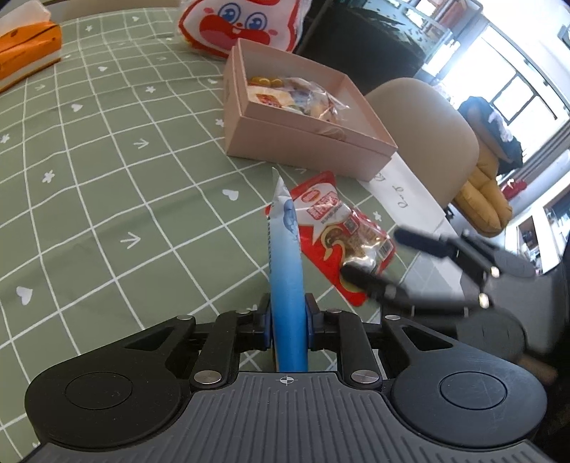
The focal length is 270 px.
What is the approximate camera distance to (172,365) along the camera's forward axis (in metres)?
0.07

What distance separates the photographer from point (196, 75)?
0.32 metres

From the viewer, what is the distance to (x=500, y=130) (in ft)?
4.95

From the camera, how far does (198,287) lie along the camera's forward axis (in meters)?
0.18

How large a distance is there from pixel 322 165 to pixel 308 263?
12.8 centimetres

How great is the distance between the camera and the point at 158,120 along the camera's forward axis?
9.79 inches

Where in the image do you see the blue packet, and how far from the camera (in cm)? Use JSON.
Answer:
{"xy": [286, 270], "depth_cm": 12.6}

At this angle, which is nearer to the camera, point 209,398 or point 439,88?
point 209,398

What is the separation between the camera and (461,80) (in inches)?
113.09

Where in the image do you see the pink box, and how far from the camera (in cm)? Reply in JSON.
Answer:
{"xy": [306, 138], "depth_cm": 26.3}

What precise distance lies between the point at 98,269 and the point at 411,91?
2.730 feet

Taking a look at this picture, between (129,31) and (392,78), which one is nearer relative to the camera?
(129,31)

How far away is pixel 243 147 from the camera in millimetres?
257

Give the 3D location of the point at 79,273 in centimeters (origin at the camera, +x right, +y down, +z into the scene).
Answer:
(-14.5, 2.7, 14.4)

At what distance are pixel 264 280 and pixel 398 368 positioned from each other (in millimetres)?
145

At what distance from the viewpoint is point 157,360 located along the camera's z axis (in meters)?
0.06

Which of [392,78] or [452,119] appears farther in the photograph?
[392,78]

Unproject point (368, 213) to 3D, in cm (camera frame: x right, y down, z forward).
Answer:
(9.8, -2.6, 30.4)

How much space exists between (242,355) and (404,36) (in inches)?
89.19
